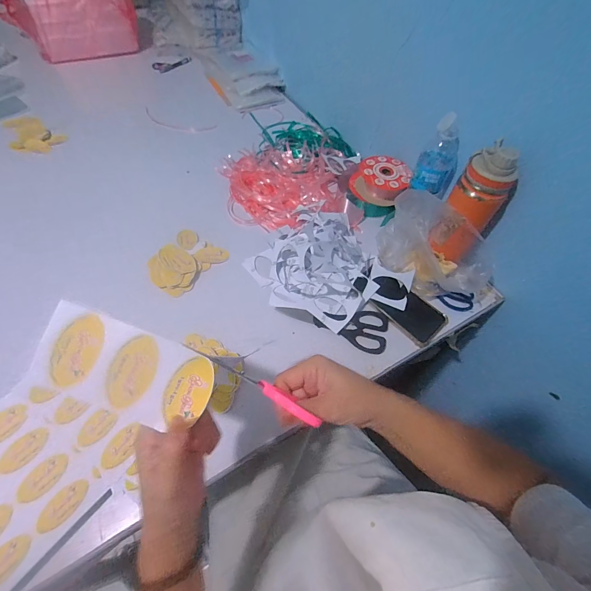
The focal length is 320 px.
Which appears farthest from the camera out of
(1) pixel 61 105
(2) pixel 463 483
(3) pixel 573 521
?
(1) pixel 61 105

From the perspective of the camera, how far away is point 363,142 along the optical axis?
0.79 meters

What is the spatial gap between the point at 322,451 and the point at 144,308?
41.6 centimetres

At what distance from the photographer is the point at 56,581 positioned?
0.37 m

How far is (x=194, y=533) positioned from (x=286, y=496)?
0.29 meters

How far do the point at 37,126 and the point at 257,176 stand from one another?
2.016 feet

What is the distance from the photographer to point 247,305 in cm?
57.9

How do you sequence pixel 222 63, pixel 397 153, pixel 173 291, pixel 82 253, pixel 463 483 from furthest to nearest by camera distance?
pixel 222 63
pixel 397 153
pixel 82 253
pixel 173 291
pixel 463 483

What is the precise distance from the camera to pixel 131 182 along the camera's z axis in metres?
0.74

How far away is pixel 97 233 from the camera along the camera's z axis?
2.189 feet

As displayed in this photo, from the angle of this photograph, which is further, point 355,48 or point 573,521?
point 355,48

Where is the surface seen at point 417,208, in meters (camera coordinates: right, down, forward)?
(0.215, -0.152, 0.561)

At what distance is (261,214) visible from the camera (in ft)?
2.28

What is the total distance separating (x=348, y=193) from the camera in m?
0.72

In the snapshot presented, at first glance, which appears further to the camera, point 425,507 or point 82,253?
point 82,253

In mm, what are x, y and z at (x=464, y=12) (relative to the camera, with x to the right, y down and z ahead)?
(259, -434, 491)

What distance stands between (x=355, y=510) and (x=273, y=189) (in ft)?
2.02

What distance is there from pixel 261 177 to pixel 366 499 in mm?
663

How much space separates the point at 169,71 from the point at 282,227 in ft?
2.53

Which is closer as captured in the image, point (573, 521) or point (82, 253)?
point (573, 521)

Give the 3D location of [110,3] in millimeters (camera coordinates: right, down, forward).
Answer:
(-584, -921, 1008)

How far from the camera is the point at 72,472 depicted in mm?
417

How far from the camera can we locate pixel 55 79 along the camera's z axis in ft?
3.25
